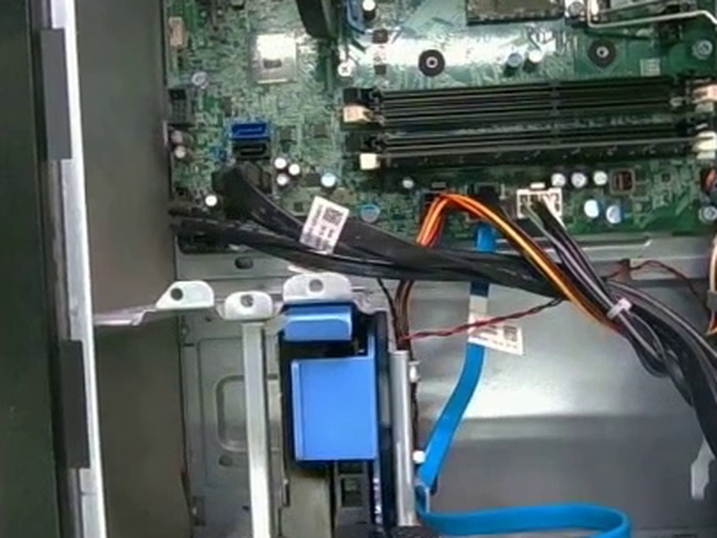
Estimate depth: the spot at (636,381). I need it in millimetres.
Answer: 335
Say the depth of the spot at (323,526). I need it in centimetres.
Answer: 18.4
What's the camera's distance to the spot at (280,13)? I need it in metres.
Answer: 0.320
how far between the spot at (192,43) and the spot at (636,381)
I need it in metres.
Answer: 0.260
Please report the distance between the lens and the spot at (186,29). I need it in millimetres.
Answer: 321
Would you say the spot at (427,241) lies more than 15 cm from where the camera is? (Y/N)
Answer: Y
